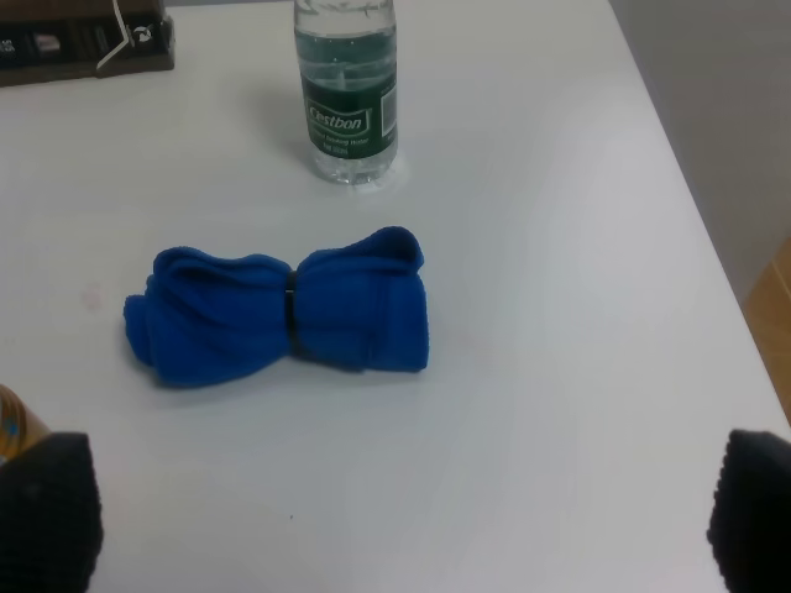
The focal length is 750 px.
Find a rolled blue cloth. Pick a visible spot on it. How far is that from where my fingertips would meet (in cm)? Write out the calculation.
Where the fingertips would meet: at (413, 484), depth: about 12.0 cm
Rolled blue cloth: at (284, 319), depth: about 39.9 cm
Forward = object depth - fingertip depth = 39.9 - 12.0 = 27.9 cm
Right of the fingertips: about -6.3 cm
Down from the fingertips: about -1.8 cm
Distance = sqrt(forward^2 + right^2 + down^2) = sqrt(27.9^2 + (-6.3)^2 + (-1.8)^2) = 28.7 cm
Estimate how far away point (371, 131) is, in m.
0.48
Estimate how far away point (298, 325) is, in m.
0.40
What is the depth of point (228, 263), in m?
0.40
